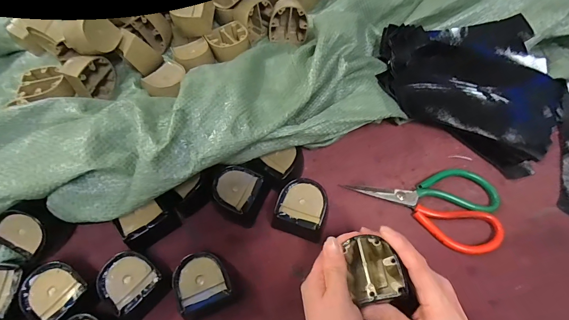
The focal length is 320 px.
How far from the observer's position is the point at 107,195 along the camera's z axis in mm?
351

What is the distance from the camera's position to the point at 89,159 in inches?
12.59

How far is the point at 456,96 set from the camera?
446 millimetres

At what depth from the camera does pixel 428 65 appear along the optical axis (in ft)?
1.560

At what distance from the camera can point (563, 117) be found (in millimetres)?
458

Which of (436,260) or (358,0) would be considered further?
(358,0)

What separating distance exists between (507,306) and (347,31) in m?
0.381

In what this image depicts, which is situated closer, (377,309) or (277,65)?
(377,309)

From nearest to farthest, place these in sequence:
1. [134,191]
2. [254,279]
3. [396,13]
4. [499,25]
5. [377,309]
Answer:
[377,309]
[134,191]
[254,279]
[499,25]
[396,13]

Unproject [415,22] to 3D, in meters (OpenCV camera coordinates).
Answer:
(0.203, -0.214, 0.498)

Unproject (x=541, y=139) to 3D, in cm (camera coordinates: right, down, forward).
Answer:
(35.3, -2.9, 44.0)

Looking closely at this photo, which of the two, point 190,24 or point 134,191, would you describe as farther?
point 190,24

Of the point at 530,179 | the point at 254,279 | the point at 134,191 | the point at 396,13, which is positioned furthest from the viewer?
the point at 396,13

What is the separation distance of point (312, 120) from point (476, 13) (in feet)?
1.111

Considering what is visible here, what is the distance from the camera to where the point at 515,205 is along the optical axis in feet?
1.334

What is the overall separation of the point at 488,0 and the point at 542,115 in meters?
0.193

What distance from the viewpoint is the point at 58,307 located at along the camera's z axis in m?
0.331

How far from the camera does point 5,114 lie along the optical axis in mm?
373

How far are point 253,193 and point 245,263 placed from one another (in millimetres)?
83

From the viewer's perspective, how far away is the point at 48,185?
1.025ft

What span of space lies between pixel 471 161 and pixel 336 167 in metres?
0.186

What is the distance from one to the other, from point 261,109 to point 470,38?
1.137ft

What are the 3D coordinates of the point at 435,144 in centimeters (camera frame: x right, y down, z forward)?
(21.3, -2.1, 45.1)
